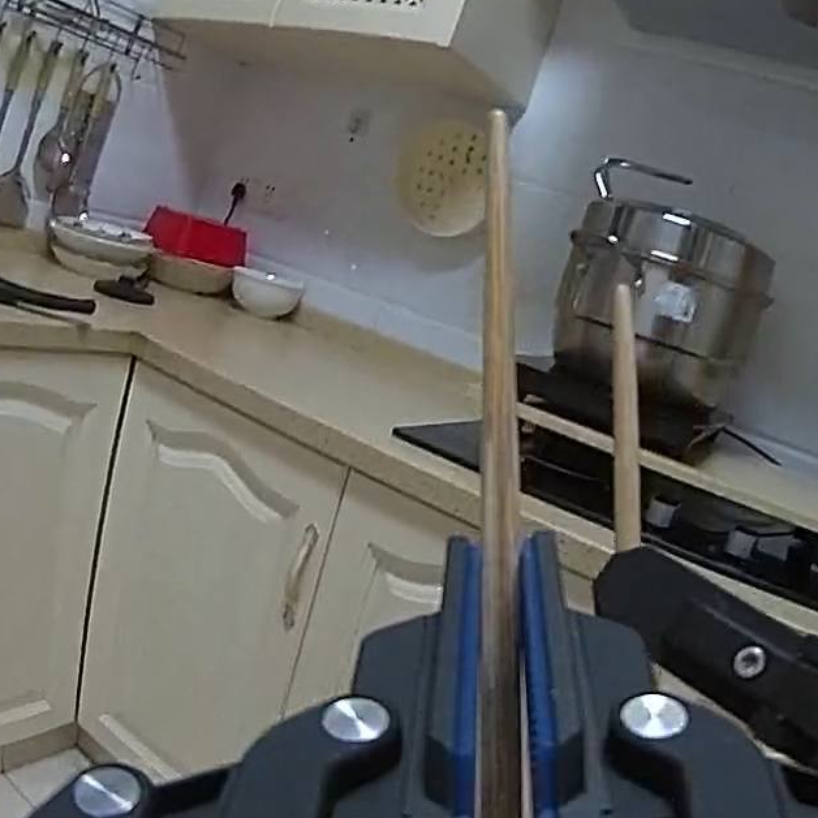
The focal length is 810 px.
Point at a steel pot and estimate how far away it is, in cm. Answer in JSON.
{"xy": [697, 279], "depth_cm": 98.1}
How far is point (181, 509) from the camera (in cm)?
102.9
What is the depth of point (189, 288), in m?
1.556
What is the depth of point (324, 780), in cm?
7.1
